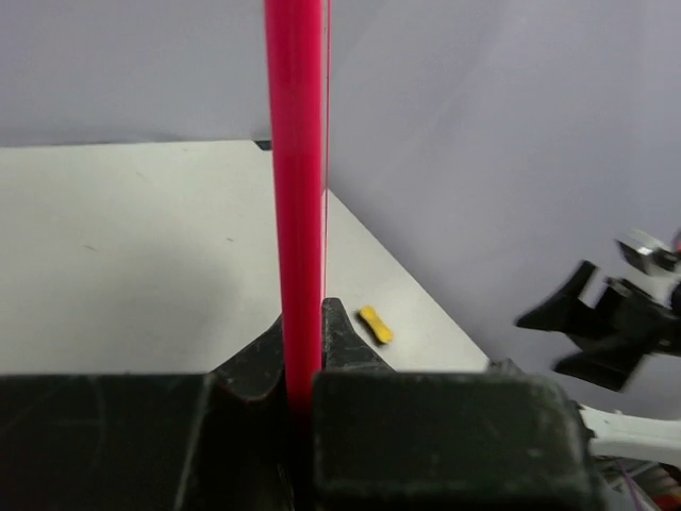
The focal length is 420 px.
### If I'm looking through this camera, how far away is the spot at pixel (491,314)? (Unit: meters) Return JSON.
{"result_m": 0.953}

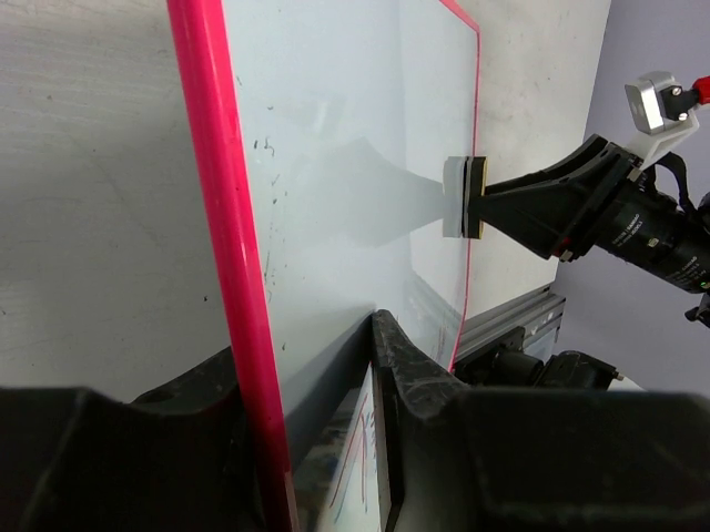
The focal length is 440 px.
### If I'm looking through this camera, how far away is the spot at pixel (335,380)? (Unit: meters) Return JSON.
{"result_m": 0.121}

